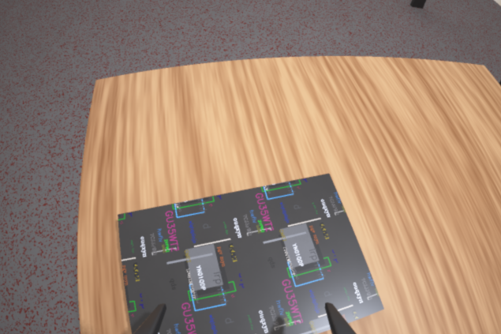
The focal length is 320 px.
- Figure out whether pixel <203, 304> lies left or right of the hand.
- I'm going with left.
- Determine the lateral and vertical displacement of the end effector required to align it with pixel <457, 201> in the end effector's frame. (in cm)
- Move the gripper 21.3 centimeters right and 0.9 centimeters up.
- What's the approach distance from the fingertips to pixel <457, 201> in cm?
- Close to 12.8 centimeters.
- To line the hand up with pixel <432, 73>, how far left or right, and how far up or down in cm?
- Roughly 26.2 centimeters right and 14.5 centimeters up.
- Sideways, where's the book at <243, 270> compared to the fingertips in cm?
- 0.3 centimeters left to line up with the book at <243, 270>.
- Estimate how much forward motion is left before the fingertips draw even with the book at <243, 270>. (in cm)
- About 5.5 centimeters.
